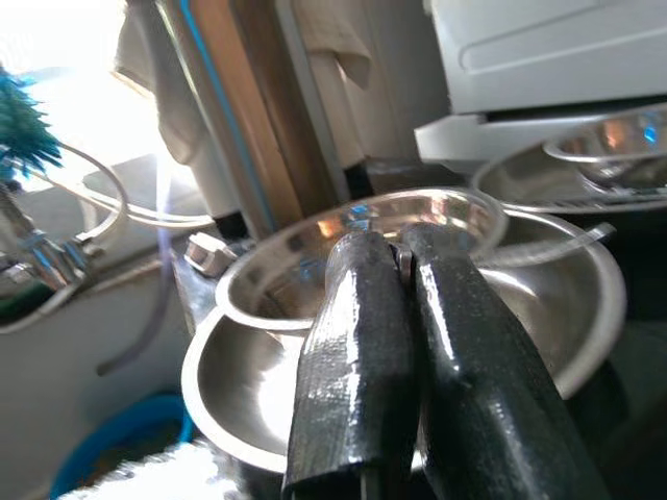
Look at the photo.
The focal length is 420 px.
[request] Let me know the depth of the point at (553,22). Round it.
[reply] About 39 cm
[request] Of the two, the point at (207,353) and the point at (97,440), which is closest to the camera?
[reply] The point at (207,353)
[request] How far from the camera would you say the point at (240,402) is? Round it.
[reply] About 18 cm
